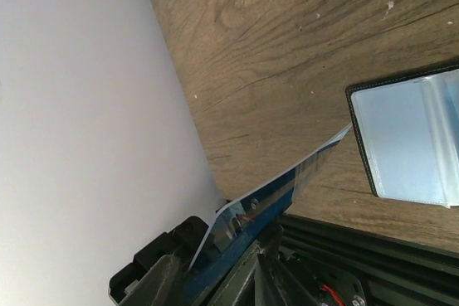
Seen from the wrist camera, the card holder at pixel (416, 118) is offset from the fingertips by 14 centimeters right.
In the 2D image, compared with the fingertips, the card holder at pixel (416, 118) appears higher.
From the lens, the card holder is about 23 centimeters away.
